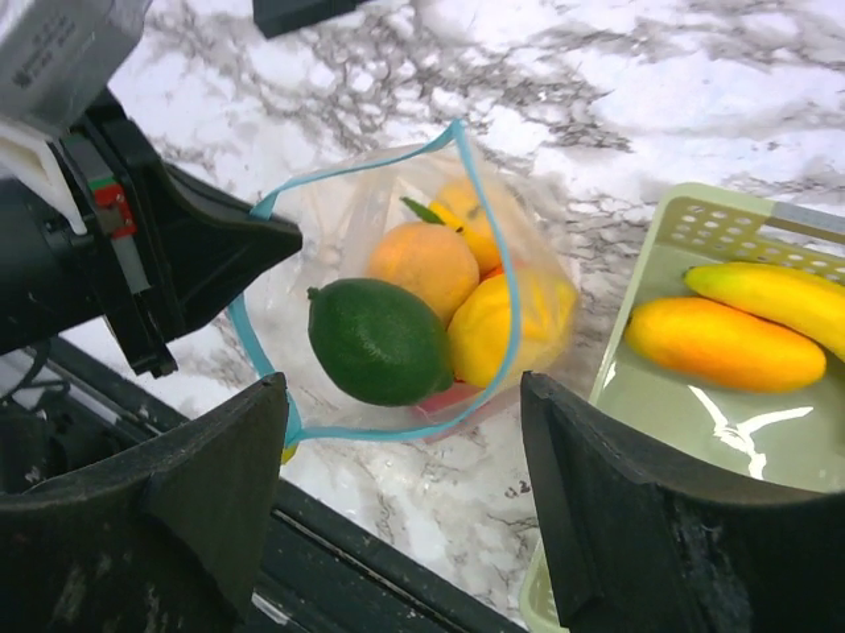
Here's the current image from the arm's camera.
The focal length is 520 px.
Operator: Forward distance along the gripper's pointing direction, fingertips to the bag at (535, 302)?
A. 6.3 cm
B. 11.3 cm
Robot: B
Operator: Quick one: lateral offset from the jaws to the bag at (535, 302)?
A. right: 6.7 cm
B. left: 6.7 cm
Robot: A
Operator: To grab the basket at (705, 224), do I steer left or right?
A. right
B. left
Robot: A
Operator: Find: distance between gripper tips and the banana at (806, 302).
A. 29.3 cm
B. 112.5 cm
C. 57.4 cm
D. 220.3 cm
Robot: A
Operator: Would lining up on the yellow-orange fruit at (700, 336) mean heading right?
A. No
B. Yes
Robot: B
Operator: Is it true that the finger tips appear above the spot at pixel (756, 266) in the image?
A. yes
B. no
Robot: B
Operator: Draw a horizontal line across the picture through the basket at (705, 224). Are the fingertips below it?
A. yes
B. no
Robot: A
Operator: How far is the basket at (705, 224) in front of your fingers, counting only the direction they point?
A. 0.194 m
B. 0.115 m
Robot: A
